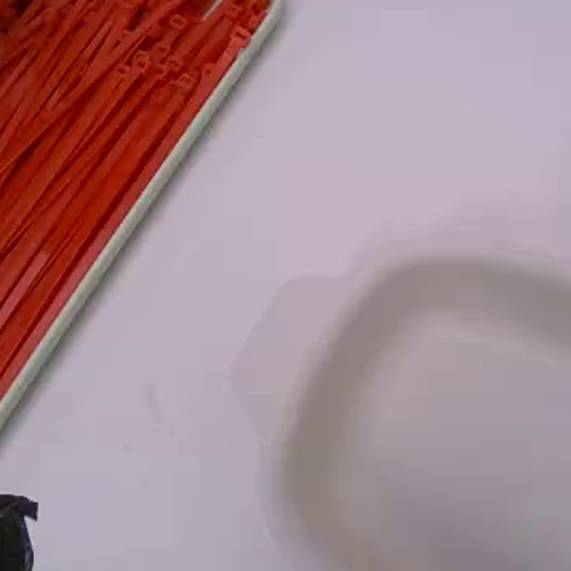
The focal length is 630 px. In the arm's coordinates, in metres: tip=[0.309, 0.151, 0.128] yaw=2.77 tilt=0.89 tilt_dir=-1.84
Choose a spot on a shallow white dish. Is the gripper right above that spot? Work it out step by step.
Shallow white dish: pixel (485, 410)
Where the gripper would land: (389, 561)
Gap right in the image ≈ 0.041 m
Gap up in the image ≈ 0.057 m
Image right, in the arm's axes = (cos(yaw), sin(yaw)) = (cos(2.77), sin(2.77)) = (-0.932, 0.363)
Image up, in the arm's axes = (-sin(yaw), cos(yaw)) = (-0.363, -0.932)
Move = gap right × image right + gap up × image up = 0.041 × (-0.932, 0.363) + 0.057 × (-0.363, -0.932) = (-0.059, -0.038) m
Goal = tip + move = (0.309, 0.151) + (-0.059, -0.038) = (0.250, 0.113) m
Distance to move = √((-0.059)² + (-0.038)²) = 0.070 m
Lined up (within 0.02 m)? 0.070 ≥ 0.02, so no
